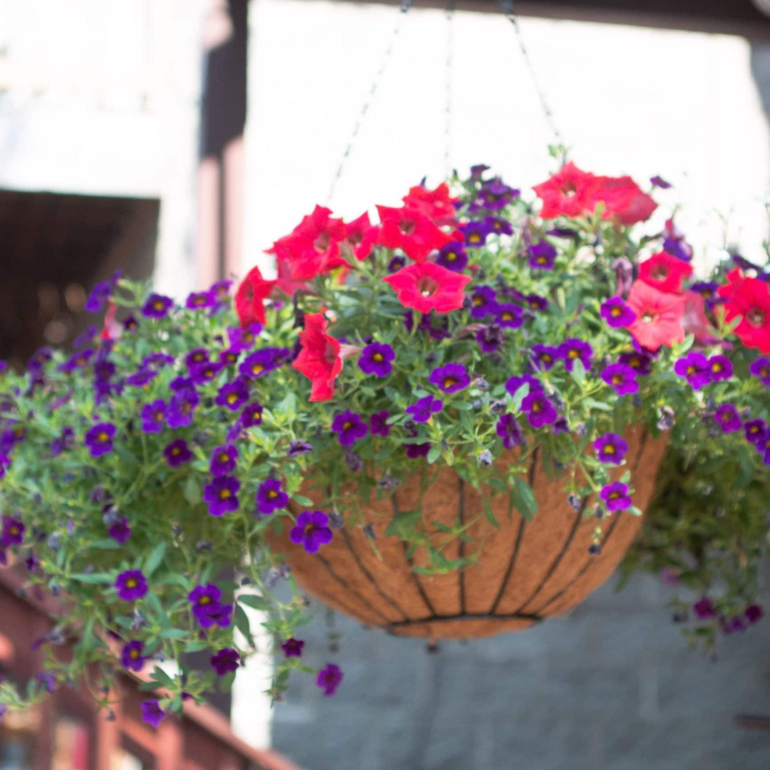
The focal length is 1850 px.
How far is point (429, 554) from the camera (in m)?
1.434
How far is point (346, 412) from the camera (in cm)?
138.7
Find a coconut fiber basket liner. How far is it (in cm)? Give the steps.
Pixel: (500, 569)
Opposite edges: (303, 587), (639, 521)
Span in the image = √((639 - 303)² + (587 - 521)²) = 342 px
True span ≈ 27.4 cm
Depth = focal length · true span / span in the image = 1850 · 27.4 / 342 = 148.2 cm
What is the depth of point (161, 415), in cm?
146.1
